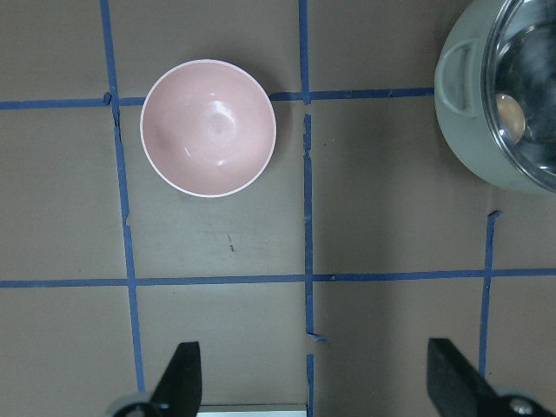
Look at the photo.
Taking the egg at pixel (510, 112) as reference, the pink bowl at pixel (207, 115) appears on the left side in the photo.
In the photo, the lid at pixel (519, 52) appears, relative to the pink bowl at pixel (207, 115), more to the right.
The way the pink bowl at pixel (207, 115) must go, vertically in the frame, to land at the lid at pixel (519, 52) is up.
